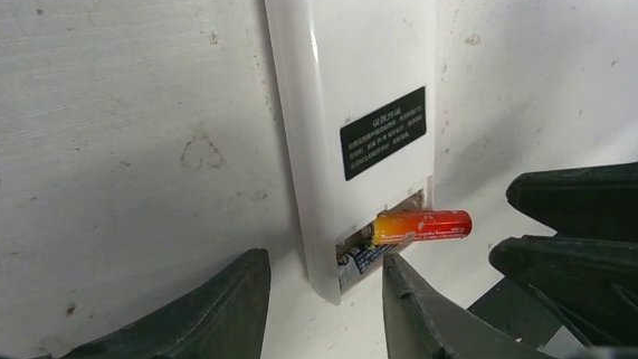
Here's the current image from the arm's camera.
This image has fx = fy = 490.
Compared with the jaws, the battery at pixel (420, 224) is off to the right.
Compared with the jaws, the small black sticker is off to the right.
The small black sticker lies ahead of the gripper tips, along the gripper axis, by 2.4cm.
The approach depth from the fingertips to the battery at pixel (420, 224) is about 2.1cm.
